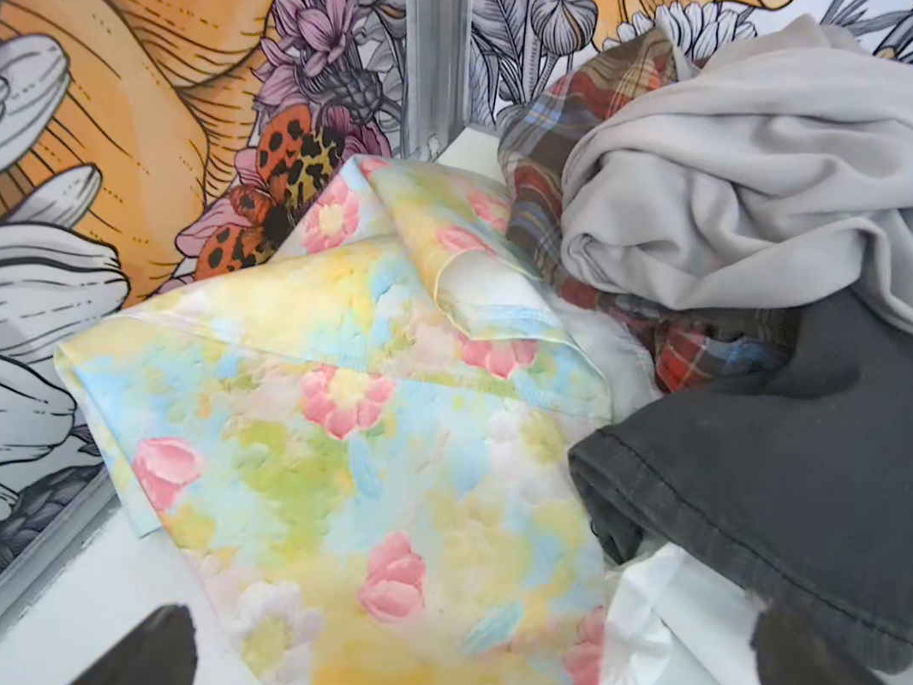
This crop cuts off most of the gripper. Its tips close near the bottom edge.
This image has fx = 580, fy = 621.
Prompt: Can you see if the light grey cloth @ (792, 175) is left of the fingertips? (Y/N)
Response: N.

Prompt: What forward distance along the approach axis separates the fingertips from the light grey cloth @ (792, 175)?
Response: 16.8 cm.

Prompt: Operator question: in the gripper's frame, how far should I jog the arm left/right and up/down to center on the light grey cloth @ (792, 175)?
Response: Right 12.9 cm, up 3.0 cm.

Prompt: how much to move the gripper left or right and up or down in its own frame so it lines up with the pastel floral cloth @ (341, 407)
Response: Left 6.3 cm, down 7.1 cm.

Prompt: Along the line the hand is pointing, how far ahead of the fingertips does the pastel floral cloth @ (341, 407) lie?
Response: 16.4 cm.

